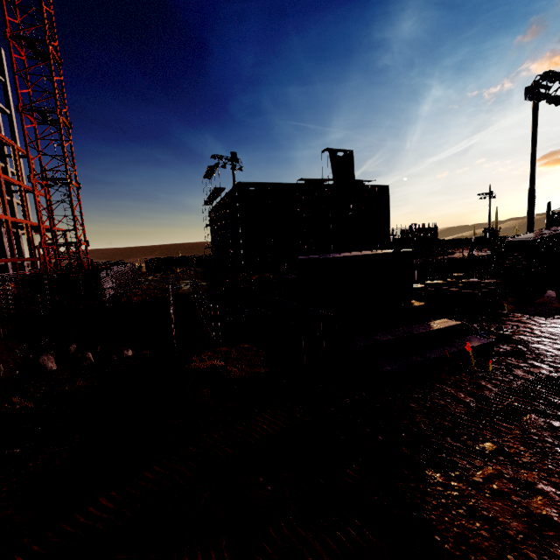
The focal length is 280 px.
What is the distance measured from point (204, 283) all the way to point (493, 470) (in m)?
28.0

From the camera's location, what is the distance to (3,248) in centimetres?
3266

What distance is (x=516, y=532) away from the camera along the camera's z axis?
3250 millimetres

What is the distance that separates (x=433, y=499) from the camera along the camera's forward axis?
3729mm

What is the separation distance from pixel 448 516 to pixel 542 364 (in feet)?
19.8

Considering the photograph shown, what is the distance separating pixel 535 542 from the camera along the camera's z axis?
314 centimetres

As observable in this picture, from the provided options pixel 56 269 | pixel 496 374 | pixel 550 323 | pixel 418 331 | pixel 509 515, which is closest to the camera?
pixel 509 515

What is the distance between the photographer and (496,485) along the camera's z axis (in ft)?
12.7

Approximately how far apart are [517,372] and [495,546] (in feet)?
17.0

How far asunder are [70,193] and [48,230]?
983 inches

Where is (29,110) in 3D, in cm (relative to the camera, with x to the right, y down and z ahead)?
(-1882, -1271, 2102)

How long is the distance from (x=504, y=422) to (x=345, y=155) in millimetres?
38963

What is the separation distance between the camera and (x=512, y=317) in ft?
36.9

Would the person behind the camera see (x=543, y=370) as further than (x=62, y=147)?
No

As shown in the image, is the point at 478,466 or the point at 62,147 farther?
the point at 62,147

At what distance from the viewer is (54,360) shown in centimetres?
1670

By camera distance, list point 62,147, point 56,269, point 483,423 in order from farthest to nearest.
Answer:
point 56,269
point 62,147
point 483,423

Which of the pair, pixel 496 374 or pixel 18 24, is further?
pixel 18 24

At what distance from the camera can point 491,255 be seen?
153 ft

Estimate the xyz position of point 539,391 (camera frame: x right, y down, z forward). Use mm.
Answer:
(5473, 2353, 5906)

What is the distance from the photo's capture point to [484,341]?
8008 mm

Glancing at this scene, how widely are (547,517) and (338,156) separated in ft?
131

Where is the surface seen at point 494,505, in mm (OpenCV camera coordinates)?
(2754, 2889, 3590)
